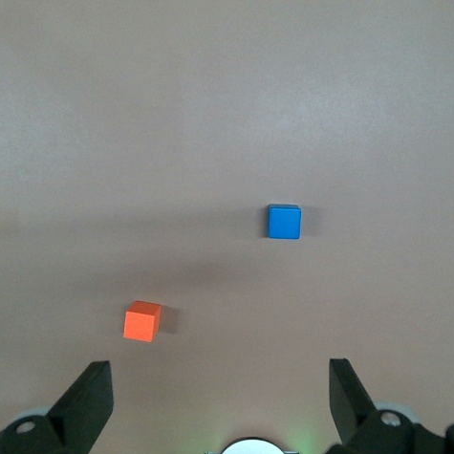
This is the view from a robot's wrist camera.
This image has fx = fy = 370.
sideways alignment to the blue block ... Right: 7.7 centimeters.
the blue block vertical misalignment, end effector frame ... Up: 3.5 centimeters.
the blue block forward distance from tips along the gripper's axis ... 42.7 centimeters.
